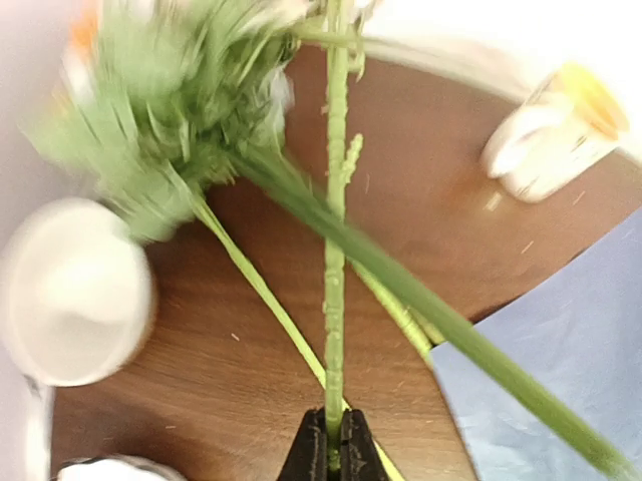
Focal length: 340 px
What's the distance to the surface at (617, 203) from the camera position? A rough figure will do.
37 cm
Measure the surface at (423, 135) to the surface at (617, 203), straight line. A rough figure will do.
33 cm
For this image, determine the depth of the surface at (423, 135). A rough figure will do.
34 cm
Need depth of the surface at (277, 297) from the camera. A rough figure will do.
26 cm
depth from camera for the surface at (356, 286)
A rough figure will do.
27 cm
